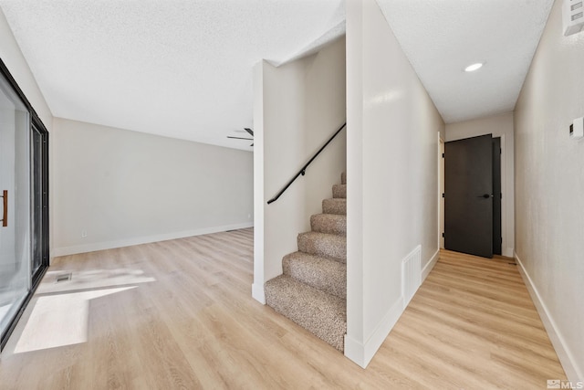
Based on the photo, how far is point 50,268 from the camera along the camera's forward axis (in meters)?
3.05

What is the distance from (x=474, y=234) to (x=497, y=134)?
172cm

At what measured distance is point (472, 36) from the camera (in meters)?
1.71

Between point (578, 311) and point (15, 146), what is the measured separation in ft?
15.4

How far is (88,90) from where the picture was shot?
105 inches

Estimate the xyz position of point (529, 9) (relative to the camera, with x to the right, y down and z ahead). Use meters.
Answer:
(1.68, -1.31, 1.48)

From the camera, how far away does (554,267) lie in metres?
1.49

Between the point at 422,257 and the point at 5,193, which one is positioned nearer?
the point at 5,193

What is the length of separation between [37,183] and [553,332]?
5.68 metres

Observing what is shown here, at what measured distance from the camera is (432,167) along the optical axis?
2906 mm

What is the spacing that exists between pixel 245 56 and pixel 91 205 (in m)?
4.11

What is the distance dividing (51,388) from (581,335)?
9.34 feet

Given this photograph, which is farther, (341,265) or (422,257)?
(422,257)

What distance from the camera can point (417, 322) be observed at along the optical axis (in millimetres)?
1713

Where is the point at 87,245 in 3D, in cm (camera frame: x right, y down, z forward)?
(-378, 93, 386)

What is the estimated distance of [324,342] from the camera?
150cm

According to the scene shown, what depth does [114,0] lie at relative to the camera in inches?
55.7

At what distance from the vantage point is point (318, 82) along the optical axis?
2625 millimetres

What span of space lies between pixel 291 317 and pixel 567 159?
2.13m

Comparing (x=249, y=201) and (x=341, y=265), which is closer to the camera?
(x=341, y=265)

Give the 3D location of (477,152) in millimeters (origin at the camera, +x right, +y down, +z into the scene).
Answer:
(3033, -700, 3418)

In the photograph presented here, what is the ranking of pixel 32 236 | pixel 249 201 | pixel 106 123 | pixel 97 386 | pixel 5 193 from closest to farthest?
pixel 97 386, pixel 5 193, pixel 32 236, pixel 106 123, pixel 249 201

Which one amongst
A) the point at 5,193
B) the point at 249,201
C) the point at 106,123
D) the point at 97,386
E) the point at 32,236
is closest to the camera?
the point at 97,386
